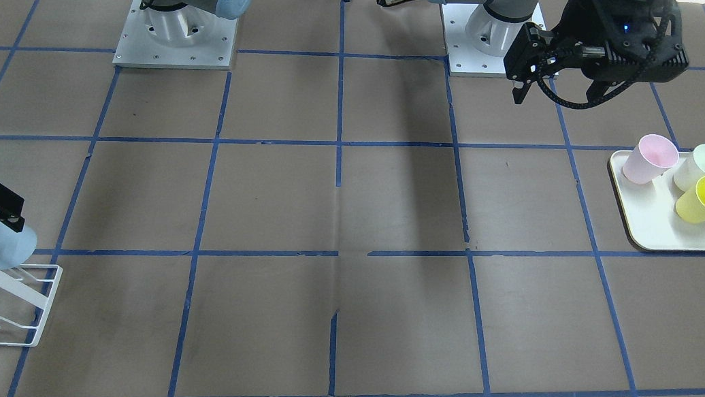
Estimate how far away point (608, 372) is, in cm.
77.0
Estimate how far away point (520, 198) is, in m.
0.926
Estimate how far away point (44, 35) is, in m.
1.087
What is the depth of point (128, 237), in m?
0.852
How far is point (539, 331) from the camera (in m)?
0.801
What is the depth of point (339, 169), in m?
0.940
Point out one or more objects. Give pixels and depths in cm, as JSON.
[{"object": "pink plastic cup", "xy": [653, 154], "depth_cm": 94.0}, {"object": "cream plastic tray", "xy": [651, 220], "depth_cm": 91.1}]
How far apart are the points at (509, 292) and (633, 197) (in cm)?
33.7
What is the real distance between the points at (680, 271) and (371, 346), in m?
0.583
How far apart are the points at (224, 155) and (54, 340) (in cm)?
41.6
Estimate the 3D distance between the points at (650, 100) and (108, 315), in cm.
117.0
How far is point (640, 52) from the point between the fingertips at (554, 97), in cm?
18.1
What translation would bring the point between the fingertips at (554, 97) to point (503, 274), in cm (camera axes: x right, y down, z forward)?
1.4, 26.5, 27.9
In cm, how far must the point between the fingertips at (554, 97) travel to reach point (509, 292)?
39.5
